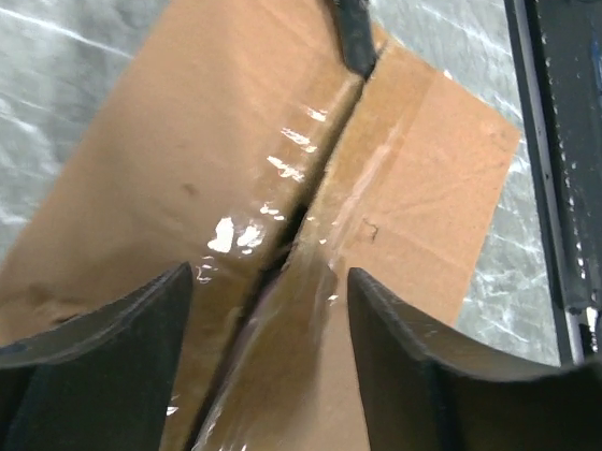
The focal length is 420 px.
Distance of the spot at pixel [404, 437] relative to the spot at pixel [196, 273] in inches? Just the number.
3.5
Distance of the spot at pixel [586, 98] relative to the spot at pixel [131, 176] in inches? Just the number.
16.0
Distance of the spot at pixel [247, 335] relative to the spot at pixel [337, 170] in inches? Just the number.
2.8
What distance is the spot at pixel [247, 335] from the camera at in inches? Just the number.
5.8
Give the depth of the spot at pixel [495, 68] relative to the camera. Answer in inches. Just the number.
13.7
how far away is the spot at pixel [131, 176] from the camera in this shot
Answer in inches. Just the number.
5.4
Say the depth of the spot at pixel [586, 98]. Answer in inches. Just the number.
15.0
